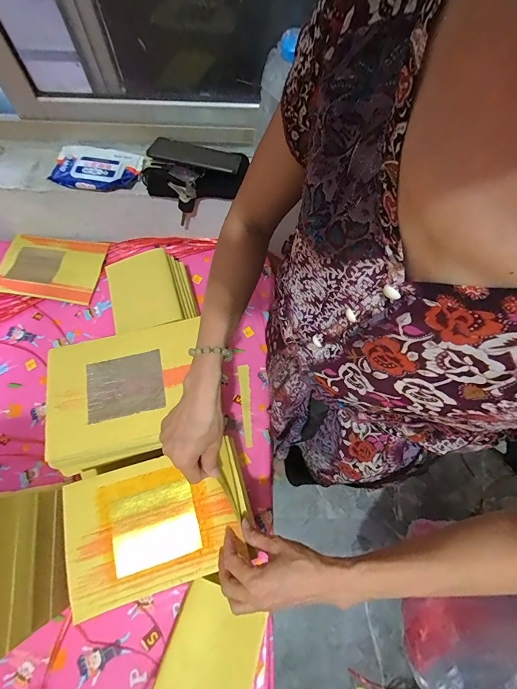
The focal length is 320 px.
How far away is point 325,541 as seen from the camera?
3.830 feet

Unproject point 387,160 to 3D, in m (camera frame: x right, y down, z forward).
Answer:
(0.078, -0.112, 0.195)

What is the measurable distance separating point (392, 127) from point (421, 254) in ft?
0.25

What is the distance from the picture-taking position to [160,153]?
61.3cm

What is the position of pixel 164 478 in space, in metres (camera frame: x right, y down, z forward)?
(-0.134, 0.192, 0.459)

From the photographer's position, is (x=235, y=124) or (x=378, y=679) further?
(x=378, y=679)

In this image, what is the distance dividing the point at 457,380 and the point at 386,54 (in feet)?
0.64

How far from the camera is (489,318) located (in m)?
0.18

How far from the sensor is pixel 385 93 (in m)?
0.19

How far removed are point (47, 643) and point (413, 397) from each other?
62.6 cm

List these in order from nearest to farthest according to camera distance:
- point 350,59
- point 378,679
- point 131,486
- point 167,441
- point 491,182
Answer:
point 491,182, point 350,59, point 167,441, point 131,486, point 378,679

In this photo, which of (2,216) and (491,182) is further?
(2,216)

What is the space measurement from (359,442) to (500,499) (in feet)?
3.82

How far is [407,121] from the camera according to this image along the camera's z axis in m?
0.18

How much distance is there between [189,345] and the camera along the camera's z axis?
48.0 centimetres

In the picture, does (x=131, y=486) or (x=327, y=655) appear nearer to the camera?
(x=131, y=486)

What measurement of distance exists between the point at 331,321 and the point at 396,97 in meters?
0.17

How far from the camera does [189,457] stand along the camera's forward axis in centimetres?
37.2

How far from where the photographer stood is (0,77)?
1.809ft

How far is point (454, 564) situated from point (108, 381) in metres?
0.46

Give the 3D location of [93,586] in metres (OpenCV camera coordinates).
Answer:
(-0.207, 0.303, 0.402)

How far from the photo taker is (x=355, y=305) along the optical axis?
10.26 inches

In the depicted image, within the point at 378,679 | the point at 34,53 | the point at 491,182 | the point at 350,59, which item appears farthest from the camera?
the point at 378,679
